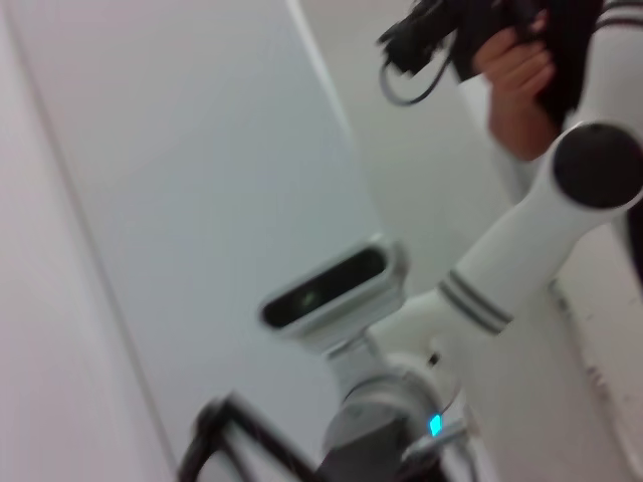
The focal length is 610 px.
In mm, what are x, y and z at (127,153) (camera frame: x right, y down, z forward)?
(-261, -127, 856)

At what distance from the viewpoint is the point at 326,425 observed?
780 mm

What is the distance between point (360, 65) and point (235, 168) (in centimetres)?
131.6

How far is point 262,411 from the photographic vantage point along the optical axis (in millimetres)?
790

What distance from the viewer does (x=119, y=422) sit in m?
0.726

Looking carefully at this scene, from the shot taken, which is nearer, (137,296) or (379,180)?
(137,296)

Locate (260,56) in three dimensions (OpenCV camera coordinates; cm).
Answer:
(-7.4, -25.7, 84.4)

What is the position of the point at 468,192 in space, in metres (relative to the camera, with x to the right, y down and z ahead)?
(0.490, -0.164, 1.951)

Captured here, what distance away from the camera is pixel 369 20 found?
2034 millimetres

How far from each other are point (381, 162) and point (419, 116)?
0.193 meters

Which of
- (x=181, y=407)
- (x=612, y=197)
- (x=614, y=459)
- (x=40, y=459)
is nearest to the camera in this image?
(x=612, y=197)

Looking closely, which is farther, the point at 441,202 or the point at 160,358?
the point at 441,202

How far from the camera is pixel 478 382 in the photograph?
1.851 m

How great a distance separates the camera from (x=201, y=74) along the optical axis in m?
0.852

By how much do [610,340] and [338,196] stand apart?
1.304m

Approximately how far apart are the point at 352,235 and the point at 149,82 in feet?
1.178

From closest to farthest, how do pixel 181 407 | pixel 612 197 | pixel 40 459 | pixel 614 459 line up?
pixel 612 197, pixel 40 459, pixel 181 407, pixel 614 459

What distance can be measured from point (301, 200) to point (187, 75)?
0.242 meters

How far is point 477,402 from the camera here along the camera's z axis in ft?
6.041

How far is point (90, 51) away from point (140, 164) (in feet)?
0.595

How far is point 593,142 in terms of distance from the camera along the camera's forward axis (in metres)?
0.441

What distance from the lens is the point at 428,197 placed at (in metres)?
1.956

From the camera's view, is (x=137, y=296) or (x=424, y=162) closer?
(x=137, y=296)
